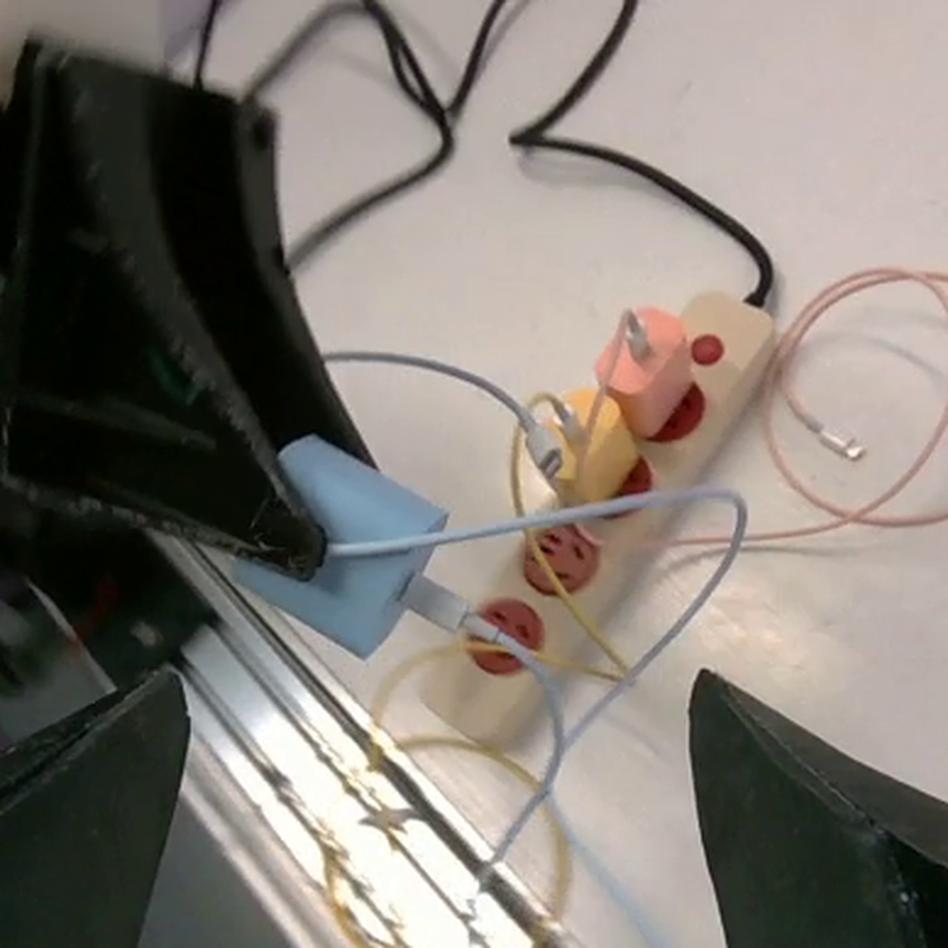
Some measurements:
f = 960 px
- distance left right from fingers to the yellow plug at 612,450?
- right by 0.068 m
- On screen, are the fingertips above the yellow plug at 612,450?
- no
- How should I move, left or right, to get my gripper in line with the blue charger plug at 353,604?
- left
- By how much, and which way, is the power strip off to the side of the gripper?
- right by 0.011 m
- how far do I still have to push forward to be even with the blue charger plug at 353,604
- 0.066 m
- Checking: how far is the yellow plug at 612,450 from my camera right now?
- 0.429 m
